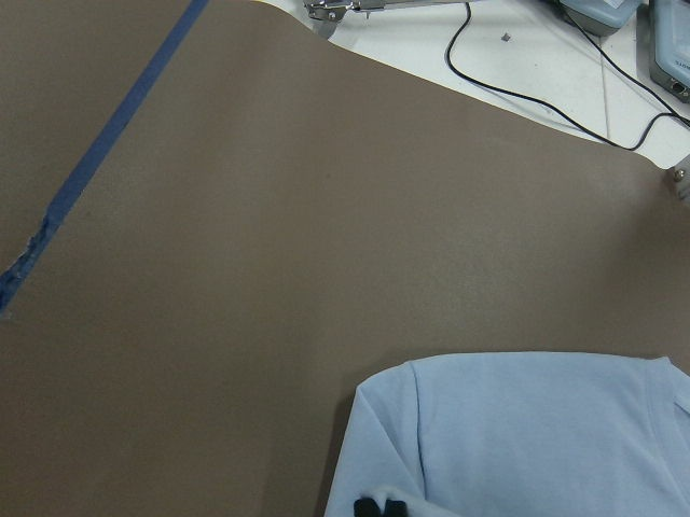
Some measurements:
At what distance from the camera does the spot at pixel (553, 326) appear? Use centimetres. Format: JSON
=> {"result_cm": 28.7}
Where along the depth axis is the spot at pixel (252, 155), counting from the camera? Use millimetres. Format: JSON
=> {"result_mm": 291}
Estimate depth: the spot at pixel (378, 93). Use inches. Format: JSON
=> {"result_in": 13.6}
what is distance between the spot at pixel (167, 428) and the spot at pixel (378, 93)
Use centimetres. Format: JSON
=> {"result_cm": 24.9}
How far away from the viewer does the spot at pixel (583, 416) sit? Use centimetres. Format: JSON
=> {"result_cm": 26.4}
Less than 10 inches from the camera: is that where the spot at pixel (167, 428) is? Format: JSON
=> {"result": true}
